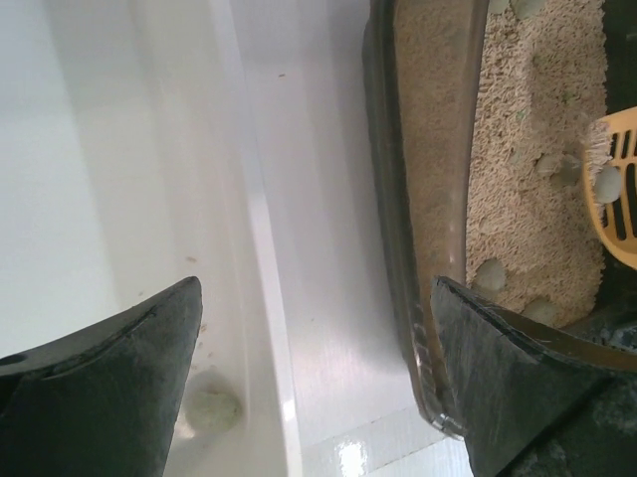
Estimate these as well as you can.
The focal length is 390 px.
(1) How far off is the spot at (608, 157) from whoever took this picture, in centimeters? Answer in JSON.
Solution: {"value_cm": 27.8}
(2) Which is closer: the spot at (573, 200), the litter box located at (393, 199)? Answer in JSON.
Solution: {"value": "litter box located at (393, 199)"}
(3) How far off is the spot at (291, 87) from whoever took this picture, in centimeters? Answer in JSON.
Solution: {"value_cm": 26.5}
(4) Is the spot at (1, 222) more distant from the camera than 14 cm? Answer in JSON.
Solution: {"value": true}
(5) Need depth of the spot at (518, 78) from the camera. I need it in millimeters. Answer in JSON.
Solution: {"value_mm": 306}
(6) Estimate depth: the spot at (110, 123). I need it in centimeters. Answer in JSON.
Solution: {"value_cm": 22.9}
